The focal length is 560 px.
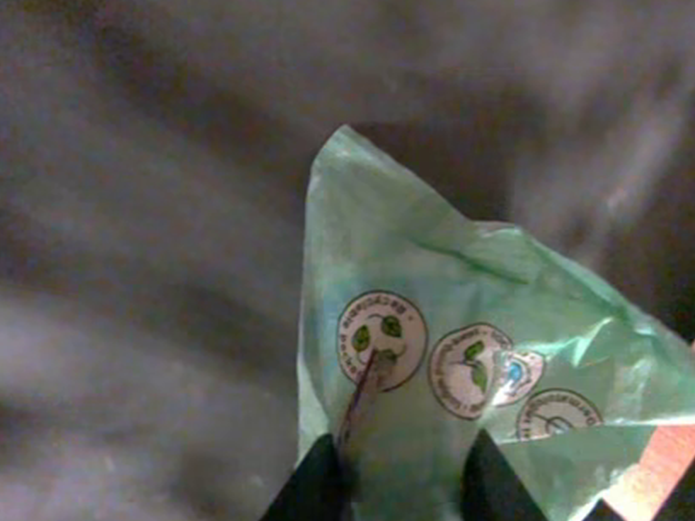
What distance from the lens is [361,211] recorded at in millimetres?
98

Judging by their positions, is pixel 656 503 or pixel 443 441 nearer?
pixel 443 441

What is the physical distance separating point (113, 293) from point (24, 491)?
40 millimetres

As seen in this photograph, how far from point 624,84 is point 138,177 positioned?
0.09m

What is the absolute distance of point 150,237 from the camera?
9.5 centimetres

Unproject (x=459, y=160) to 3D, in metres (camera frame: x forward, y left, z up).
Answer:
(0.104, -0.021, 0.019)

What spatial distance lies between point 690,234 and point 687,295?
0.54 inches

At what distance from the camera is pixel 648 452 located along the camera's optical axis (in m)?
0.11

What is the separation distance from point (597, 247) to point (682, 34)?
1.85 inches

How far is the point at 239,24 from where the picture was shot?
8.8cm

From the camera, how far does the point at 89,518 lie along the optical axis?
0.11 metres

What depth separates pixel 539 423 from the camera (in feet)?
0.33

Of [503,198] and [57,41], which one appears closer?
[57,41]

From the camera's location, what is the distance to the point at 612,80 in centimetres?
10.6

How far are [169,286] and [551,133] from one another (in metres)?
0.08

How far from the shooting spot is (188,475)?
0.11m

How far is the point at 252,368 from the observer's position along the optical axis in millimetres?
107

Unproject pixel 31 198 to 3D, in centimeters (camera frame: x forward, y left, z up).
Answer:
(8.9, 4.8, 0.9)

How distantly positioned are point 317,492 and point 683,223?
3.85 inches

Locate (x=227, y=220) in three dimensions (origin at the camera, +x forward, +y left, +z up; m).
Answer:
(0.097, 0.020, 0.007)
